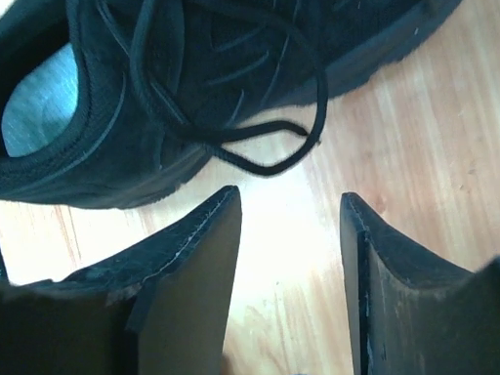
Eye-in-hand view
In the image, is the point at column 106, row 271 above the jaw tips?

no

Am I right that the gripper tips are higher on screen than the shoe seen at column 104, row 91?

no

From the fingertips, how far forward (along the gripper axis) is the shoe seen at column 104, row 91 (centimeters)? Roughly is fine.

2

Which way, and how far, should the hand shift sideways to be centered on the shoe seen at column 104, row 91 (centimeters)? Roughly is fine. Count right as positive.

-6

